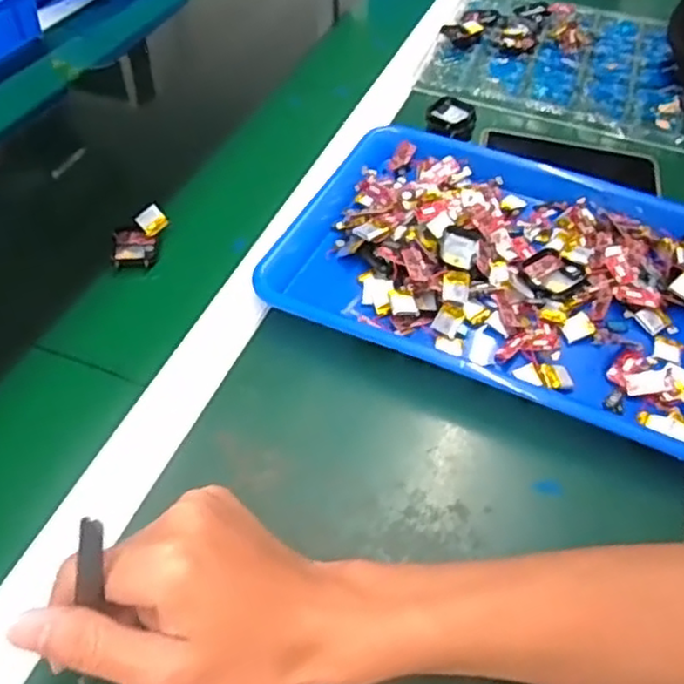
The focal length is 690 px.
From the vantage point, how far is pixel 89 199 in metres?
2.461

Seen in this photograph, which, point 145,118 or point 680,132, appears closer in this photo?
point 680,132

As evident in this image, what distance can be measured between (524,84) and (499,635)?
589 millimetres

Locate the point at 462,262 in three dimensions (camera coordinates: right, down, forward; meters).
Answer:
(0.090, -0.060, 0.513)

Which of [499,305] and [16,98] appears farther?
[16,98]

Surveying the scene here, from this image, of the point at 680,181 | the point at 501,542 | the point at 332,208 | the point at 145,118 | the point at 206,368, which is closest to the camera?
the point at 501,542

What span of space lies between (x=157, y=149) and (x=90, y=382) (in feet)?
7.314

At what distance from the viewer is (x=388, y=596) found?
12.24 inches

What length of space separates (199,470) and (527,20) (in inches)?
26.44

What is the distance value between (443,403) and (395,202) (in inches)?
7.32

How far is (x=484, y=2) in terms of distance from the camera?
32.88 inches

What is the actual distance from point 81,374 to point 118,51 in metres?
0.517

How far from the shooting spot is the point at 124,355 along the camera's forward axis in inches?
18.76

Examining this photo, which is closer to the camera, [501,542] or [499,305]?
[501,542]

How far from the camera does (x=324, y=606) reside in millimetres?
306

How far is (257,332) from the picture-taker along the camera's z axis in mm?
480

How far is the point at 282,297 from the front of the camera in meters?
0.483

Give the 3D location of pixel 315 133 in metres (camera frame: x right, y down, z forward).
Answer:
(-0.025, -0.200, 0.653)

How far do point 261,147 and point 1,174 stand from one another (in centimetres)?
94.6

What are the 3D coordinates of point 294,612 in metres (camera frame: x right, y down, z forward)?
(-0.021, 0.116, 0.301)

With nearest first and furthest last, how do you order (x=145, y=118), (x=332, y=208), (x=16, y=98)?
(x=332, y=208), (x=16, y=98), (x=145, y=118)

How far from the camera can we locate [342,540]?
38.3cm

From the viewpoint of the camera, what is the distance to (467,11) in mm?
826
